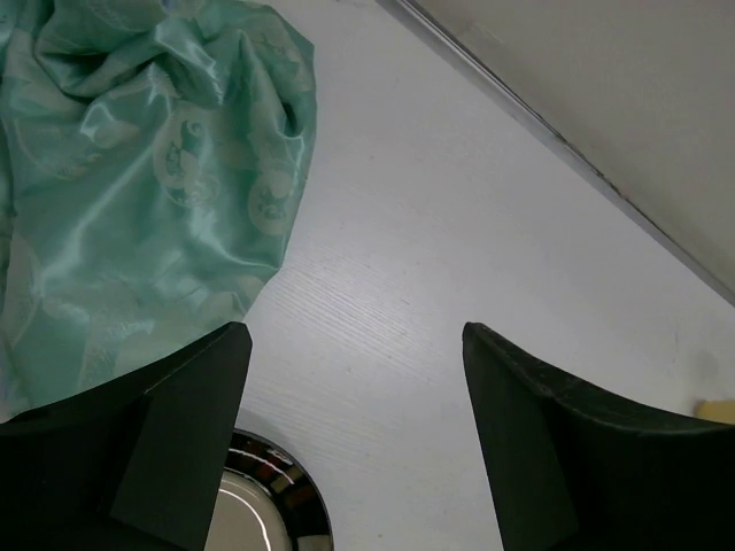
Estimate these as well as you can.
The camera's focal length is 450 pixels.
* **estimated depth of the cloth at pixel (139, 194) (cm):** 31
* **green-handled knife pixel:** Can't see any green-handled knife
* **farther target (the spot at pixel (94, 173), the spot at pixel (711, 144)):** spot at pixel (711, 144)
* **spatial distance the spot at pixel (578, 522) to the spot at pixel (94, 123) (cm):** 35
